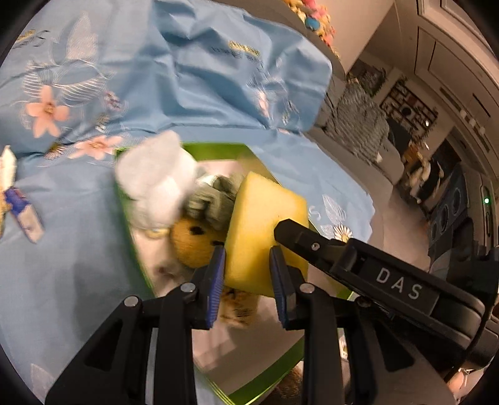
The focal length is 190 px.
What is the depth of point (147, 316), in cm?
6.2
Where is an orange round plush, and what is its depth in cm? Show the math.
Pixel: (190, 243)
Edge pixels: (184, 265), (203, 222)
Size in the image = sqrt((203 - 184)**2 + (265 - 222)**2) = 47 px
Actual size ~ 4.9 cm
Distance = focal length * actual size / size in the image = 190 * 4.9 / 47 = 19.8 cm
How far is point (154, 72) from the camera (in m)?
0.285
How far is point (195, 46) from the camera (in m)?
0.294
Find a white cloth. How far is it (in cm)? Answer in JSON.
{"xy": [153, 183], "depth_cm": 16.5}
